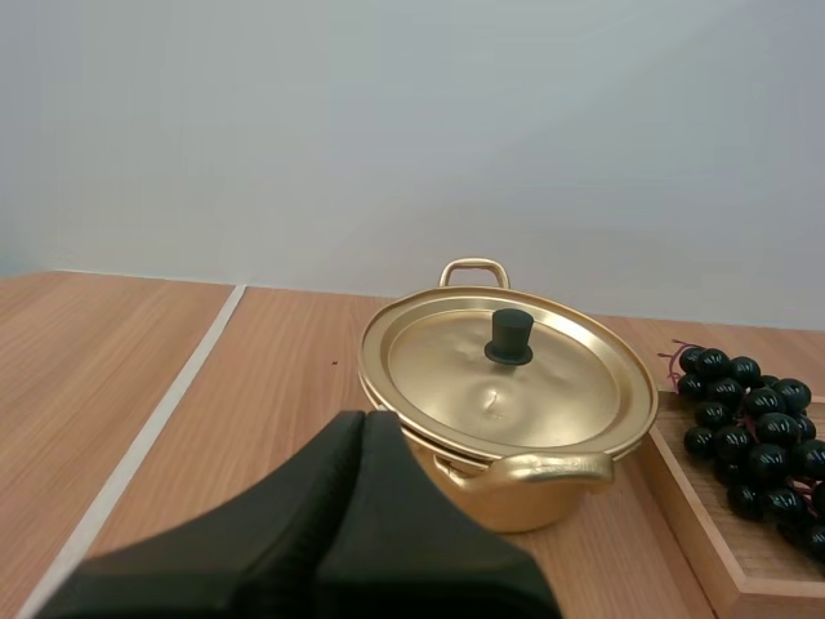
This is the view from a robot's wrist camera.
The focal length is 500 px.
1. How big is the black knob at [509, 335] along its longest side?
3 centimeters
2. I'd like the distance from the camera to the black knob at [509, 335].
27 centimeters
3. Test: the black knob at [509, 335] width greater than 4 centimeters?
no
